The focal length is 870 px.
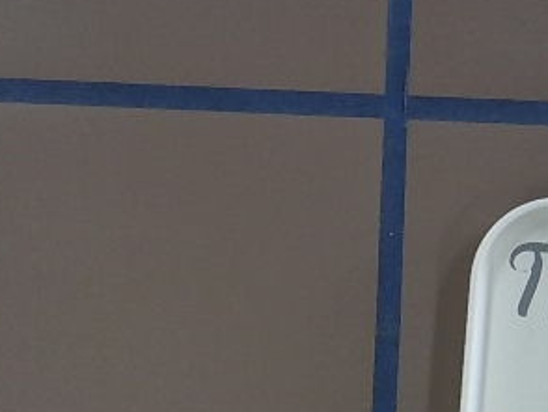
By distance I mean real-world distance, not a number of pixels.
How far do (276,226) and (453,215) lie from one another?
0.238 feet

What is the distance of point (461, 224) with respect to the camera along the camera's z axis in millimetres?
352

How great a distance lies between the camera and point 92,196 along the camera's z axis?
0.36 metres

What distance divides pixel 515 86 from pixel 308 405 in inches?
6.13

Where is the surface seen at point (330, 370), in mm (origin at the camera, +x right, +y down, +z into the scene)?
(23, 67, 348)

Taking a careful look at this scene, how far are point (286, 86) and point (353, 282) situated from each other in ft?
0.28

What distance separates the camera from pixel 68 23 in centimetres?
36.7

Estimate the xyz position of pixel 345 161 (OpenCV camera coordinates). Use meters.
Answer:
(0.029, -0.018, 0.356)

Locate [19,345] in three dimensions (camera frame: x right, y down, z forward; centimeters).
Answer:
(-10.3, 5.7, 35.5)

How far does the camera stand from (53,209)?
0.36 meters

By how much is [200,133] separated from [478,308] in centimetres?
13.3

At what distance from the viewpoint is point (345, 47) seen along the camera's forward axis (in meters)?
0.36

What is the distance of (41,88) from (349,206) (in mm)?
133

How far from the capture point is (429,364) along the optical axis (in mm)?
347

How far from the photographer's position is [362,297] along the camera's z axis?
0.35m

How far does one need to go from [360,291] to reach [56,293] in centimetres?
12.3

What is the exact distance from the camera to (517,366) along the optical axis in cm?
34.3

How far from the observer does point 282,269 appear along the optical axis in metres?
0.35

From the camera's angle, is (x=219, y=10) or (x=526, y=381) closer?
(x=526, y=381)
